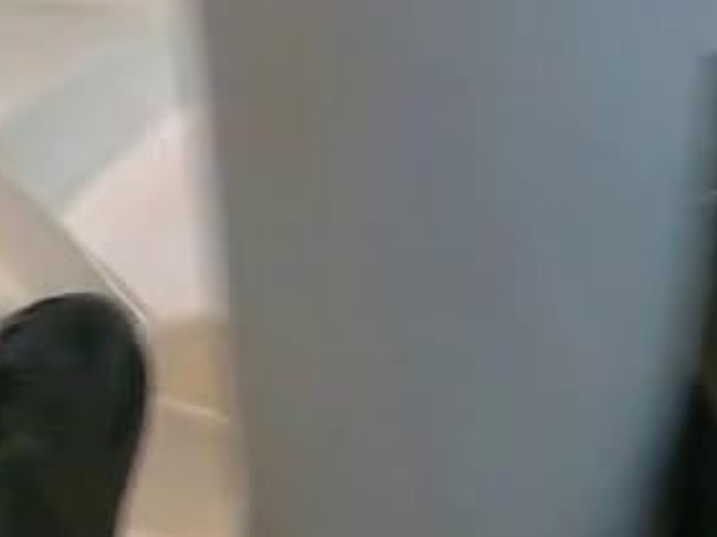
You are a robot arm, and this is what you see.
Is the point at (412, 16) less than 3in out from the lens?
yes
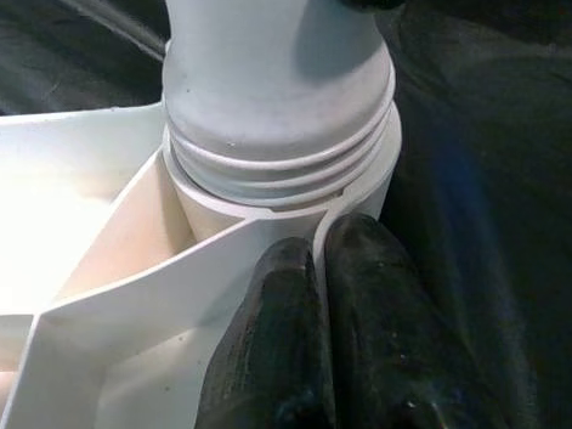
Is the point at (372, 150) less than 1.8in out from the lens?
no
